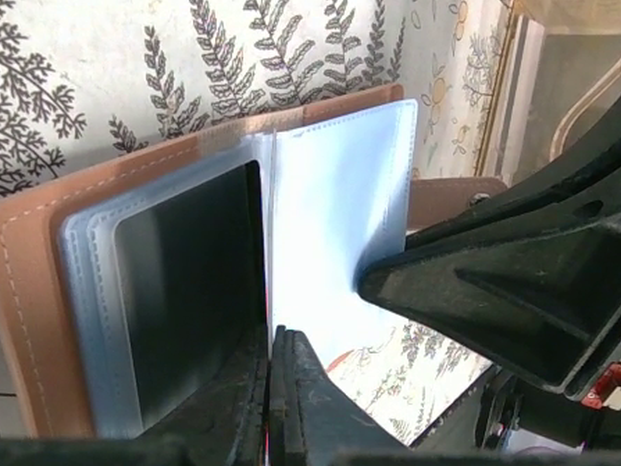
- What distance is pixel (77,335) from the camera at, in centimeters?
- roughly 10.6 cm
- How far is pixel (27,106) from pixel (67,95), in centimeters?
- roughly 0.9 cm
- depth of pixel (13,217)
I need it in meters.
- roughly 0.095 m
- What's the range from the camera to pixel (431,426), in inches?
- roughly 14.9 in
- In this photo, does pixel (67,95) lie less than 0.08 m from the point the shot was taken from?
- no
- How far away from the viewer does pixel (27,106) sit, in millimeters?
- roughly 107 mm
